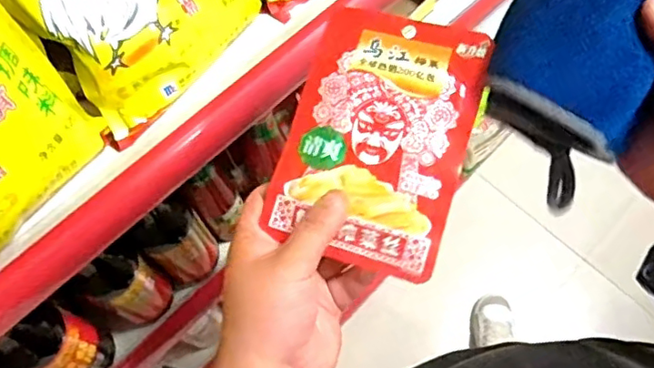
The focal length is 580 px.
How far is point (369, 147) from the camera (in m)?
0.36
